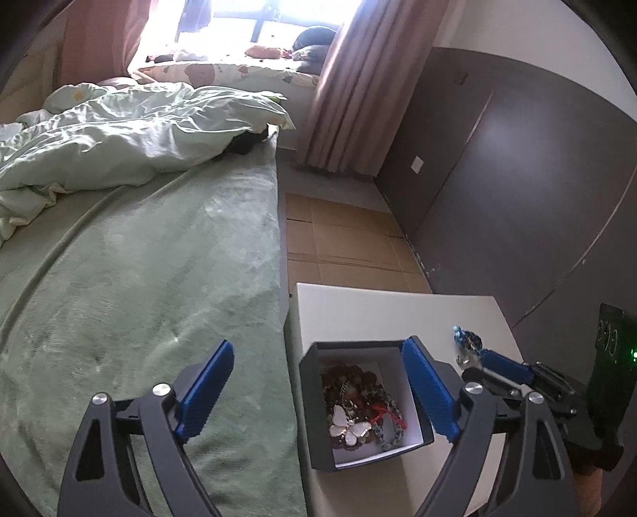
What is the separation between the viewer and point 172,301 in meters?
0.255

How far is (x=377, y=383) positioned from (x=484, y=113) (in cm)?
119.6

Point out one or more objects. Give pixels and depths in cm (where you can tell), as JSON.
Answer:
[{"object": "bed cover", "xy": [139, 278], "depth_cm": 25.5}, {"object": "desk", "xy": [382, 314], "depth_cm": 33.4}, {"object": "quilt", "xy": [120, 131]}, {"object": "butterfly pendant", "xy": [349, 426], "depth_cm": 18.9}, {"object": "box", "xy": [319, 406], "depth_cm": 17.7}]

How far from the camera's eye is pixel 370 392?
0.226 m

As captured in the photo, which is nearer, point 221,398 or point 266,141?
point 221,398

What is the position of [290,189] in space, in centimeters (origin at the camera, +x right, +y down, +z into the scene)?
(-16.2, -47.7, 136.1)

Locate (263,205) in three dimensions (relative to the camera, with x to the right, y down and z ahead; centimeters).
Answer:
(-10.3, -12.7, 44.5)

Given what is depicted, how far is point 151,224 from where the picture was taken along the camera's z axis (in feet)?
1.049

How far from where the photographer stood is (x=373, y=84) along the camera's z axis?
3.671ft

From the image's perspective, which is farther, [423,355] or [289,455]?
[289,455]

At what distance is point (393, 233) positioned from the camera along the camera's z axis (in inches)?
53.12

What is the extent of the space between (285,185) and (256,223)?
1.072 metres

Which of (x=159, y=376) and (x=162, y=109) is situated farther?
(x=162, y=109)

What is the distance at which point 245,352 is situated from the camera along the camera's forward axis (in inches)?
9.73

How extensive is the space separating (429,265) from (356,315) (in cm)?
97.1

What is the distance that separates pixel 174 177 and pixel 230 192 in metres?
0.134

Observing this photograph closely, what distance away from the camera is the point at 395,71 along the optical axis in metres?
1.066

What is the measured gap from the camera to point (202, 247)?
12.74 inches
